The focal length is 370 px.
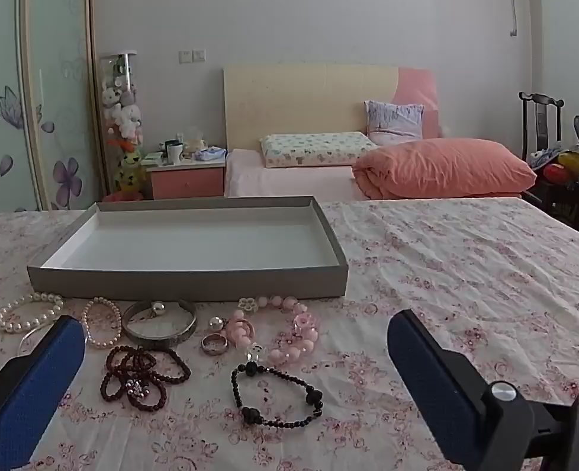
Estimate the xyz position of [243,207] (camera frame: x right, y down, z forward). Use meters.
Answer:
(-0.065, -0.040, 0.516)

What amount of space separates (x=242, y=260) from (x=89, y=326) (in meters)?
0.18

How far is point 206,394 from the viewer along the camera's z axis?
0.23 metres

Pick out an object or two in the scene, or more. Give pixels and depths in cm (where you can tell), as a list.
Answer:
- black bead bracelet (275,397)
- table (503,276): 37.0 cm
- wide silver bangle (160,320)
- white pearl bracelet (28,312)
- shallow grey box (187,282): 32.2 cm
- ring (215,342)

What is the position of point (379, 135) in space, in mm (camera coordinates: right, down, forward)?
(582, -622, 2220)

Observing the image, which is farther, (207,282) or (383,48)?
(383,48)

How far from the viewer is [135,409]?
0.21 m

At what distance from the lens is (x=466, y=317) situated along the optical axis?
1.012 ft

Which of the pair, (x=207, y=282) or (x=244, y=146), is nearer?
(x=207, y=282)

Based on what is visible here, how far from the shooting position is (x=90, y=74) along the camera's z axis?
1.97 metres

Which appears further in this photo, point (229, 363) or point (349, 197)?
point (349, 197)

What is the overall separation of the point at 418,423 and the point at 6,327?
0.35 m

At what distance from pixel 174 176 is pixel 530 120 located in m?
2.52

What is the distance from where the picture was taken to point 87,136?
200.5 cm

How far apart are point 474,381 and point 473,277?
342 millimetres

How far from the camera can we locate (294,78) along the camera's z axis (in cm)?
218.7

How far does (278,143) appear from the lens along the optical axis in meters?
2.04

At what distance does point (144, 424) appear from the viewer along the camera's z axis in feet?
0.66
